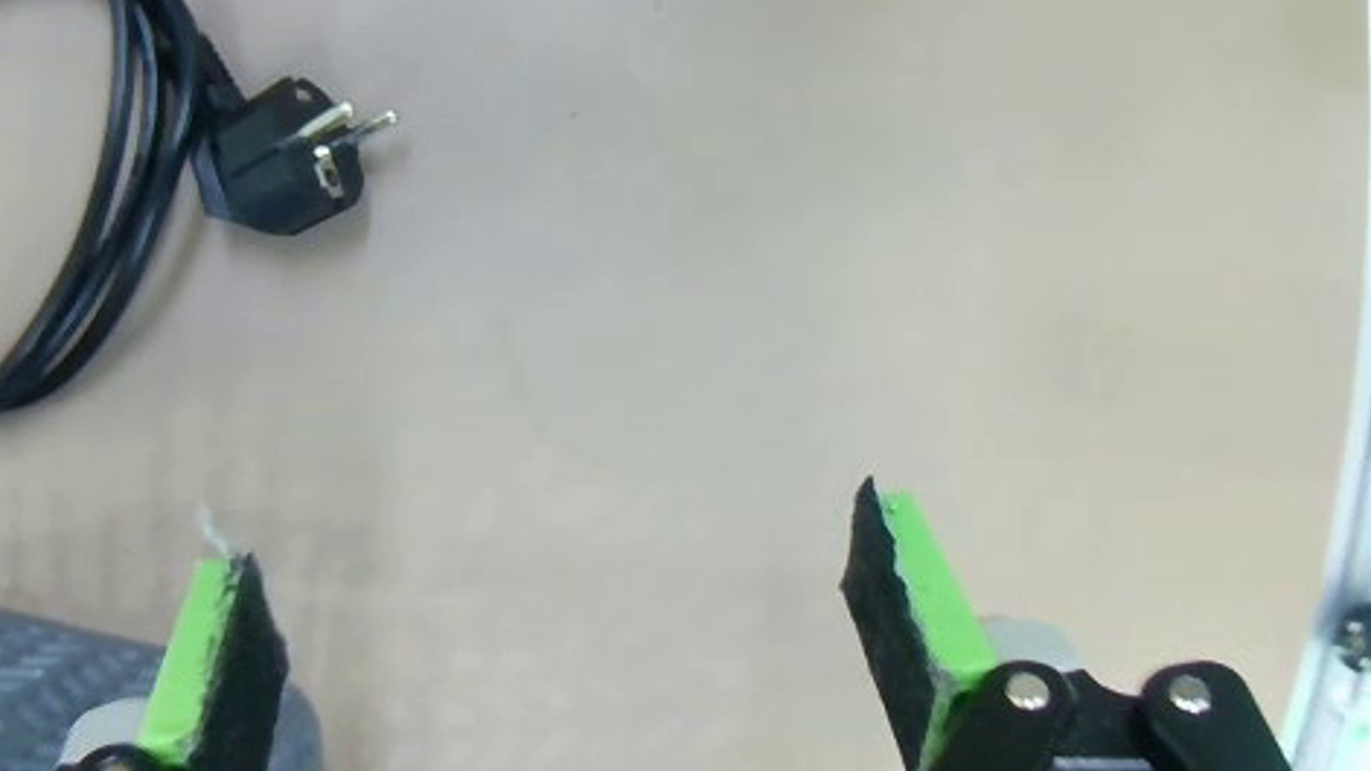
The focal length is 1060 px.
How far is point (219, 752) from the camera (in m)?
0.099
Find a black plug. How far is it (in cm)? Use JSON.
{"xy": [275, 164], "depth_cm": 25.3}
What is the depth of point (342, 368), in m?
0.283
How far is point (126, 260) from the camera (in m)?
0.270
